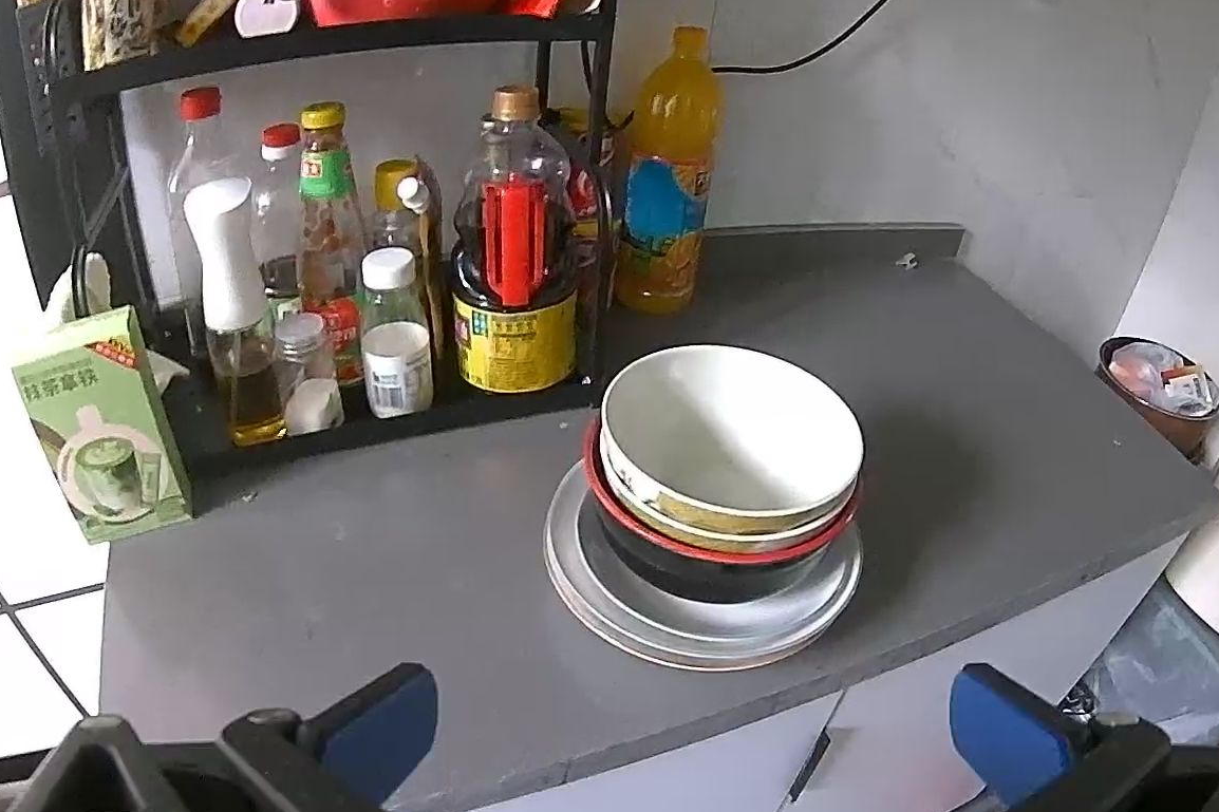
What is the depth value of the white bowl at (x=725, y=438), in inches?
It's about 20.7in away.
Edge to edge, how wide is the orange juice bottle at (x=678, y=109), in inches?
Approximately 2.9in.
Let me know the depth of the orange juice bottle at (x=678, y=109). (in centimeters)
Around 64.0cm.
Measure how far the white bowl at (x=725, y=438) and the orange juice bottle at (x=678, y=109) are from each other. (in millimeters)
Around 320mm, point to point.
